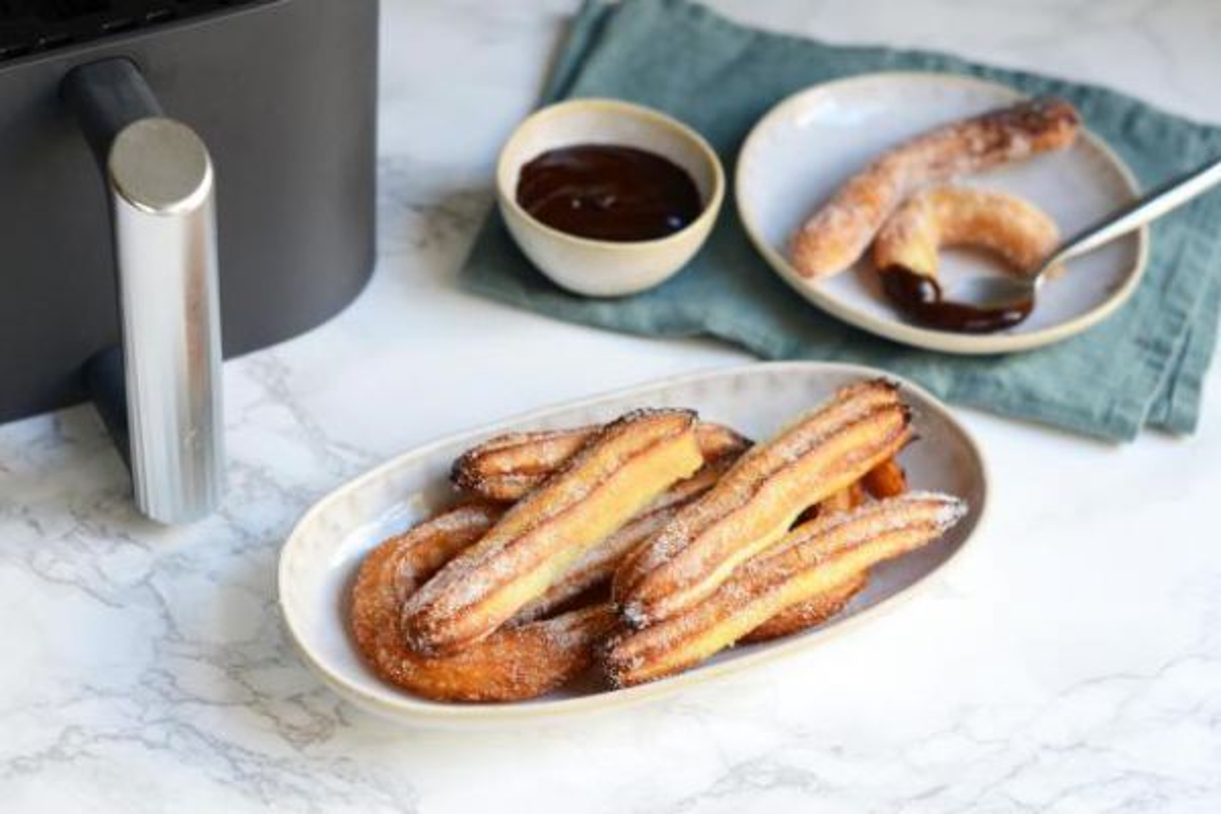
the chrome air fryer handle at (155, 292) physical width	3.4 cm
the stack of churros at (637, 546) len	22.1 cm
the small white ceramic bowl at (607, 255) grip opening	9.0 cm
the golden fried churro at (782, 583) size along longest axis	13.7 cm
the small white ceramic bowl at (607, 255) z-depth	120.3 cm
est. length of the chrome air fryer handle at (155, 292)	15.7 cm
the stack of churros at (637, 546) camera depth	108.1 cm
